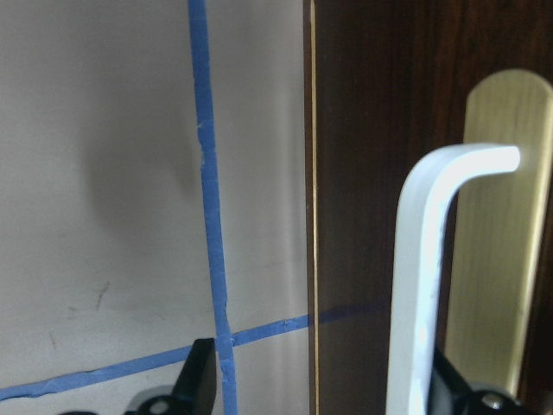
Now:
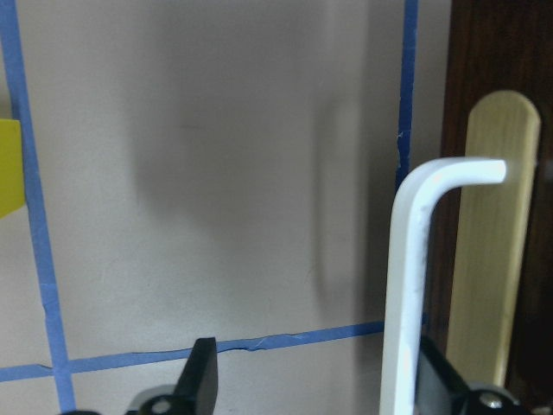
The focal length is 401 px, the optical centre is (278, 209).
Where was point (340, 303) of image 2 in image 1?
[148, 327]
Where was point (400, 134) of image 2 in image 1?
[200, 124]
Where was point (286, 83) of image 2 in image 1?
[29, 63]
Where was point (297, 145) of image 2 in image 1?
[59, 142]
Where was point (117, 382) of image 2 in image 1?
out of view
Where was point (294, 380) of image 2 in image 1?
out of view
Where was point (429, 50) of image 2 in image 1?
[225, 22]
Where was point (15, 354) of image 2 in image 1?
out of view
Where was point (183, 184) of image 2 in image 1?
out of view
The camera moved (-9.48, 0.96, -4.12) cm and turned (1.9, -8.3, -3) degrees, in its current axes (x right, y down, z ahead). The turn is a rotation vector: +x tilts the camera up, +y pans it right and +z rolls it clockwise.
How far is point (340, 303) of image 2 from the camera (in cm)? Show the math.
In image 1: (148, 327)
Lens distortion: small
With the camera's turn undone = (148, 327) rotated by (-1.9, 8.3, 3) degrees = (203, 332)
Disparity in x = 203 - 340 = -137 px
Pixels from centre = 203 - 278 = -75 px
Depth = (focal length * move right - pixels from centre * move ahead) / disparity = (401 * (-9.48) - (-75) * (-4.12)) / (-137) = (-3801.48 - 309) / (-137) = -4110.48 / (-137) = 30.0 cm
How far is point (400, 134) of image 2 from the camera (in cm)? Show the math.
In image 1: (200, 124)
Lens distortion: small
With the camera's turn undone = (200, 124) rotated by (-1.9, 8.3, 3) degrees = (263, 137)
Disparity in x = 263 - 400 = -137 px
Pixels from centre = 263 - 278 = -15 px
Depth = (focal length * move right - pixels from centre * move ahead) / disparity = (401 * (-9.48) - (-15) * (-4.12)) / (-137) = (-3801.48 - 61.8) / (-137) = -3863.28 / (-137) = 28.2 cm
